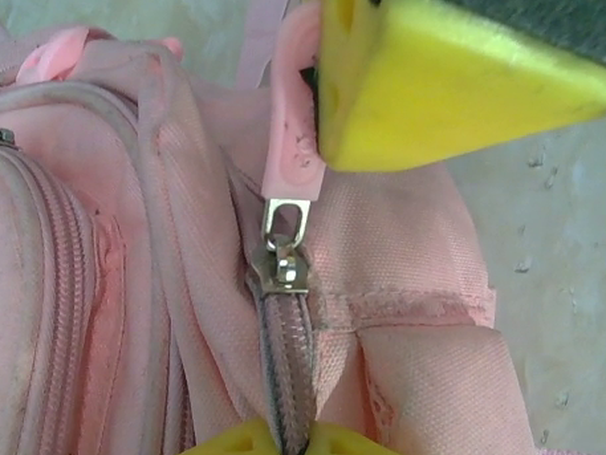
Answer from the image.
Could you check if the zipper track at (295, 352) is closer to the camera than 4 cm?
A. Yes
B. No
B
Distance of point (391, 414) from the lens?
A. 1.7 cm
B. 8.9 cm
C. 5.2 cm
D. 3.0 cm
B
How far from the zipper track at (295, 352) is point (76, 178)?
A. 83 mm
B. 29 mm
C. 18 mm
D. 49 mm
A
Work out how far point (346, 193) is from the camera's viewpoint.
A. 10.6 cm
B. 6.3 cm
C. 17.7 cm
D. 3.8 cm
A
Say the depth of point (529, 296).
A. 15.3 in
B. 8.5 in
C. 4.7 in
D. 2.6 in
B
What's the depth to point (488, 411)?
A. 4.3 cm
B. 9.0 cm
B
